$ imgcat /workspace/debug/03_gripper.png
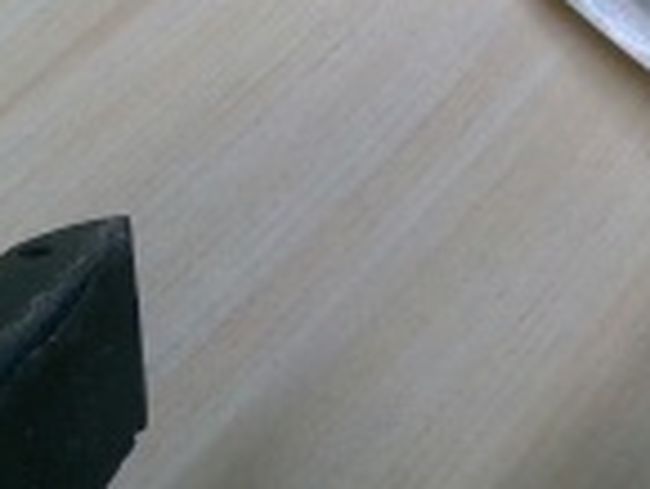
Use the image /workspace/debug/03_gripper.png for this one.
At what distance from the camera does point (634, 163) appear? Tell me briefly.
Somewhere near 141 mm.

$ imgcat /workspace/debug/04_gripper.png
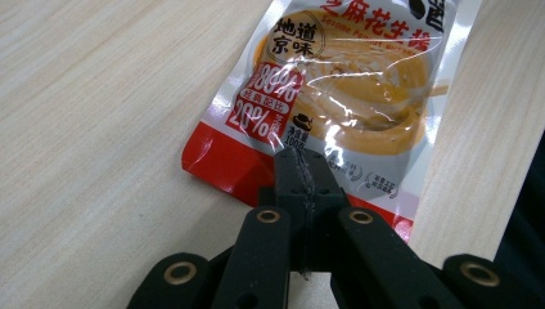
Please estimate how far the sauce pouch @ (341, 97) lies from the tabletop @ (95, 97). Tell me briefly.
Somewhere around 100 mm.

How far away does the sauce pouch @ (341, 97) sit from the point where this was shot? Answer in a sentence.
It's roughly 103 mm from the lens.

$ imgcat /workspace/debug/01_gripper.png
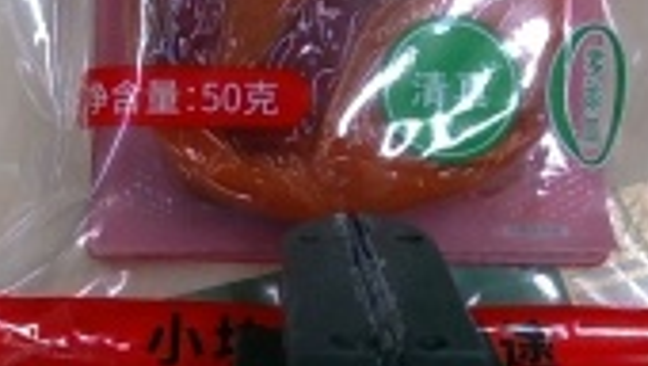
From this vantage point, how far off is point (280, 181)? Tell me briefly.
Around 96 mm.

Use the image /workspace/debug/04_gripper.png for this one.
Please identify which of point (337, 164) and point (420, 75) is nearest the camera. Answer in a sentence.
Point (337, 164) is the nearer one.

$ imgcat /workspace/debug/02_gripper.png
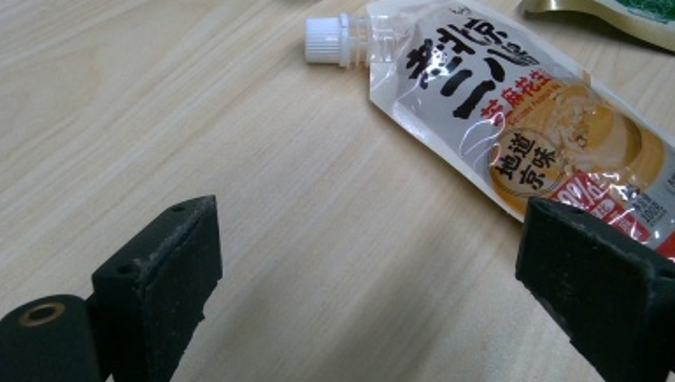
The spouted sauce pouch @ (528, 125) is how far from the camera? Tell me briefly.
About 136 mm from the camera.

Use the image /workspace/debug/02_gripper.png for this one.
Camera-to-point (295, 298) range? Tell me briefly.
Maybe 121 mm.

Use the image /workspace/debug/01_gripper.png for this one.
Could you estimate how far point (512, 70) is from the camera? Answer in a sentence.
Its depth is about 95 mm.

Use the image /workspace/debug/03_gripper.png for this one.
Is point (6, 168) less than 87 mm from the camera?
no

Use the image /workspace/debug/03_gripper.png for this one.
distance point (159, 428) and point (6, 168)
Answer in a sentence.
It's about 44 mm.

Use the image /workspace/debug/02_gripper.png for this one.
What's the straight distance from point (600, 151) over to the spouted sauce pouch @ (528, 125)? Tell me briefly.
Somewhere around 26 mm.

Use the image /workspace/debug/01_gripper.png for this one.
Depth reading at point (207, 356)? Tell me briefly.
Roughly 90 mm.

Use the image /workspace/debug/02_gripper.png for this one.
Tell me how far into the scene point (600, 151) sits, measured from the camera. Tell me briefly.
Roughly 133 mm from the viewpoint.

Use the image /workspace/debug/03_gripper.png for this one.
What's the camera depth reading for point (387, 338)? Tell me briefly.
131 mm, roughly.

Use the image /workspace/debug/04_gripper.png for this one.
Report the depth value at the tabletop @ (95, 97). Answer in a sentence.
Its depth is about 116 mm.

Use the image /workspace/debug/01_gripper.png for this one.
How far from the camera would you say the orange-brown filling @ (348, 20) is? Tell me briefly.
About 94 mm from the camera.

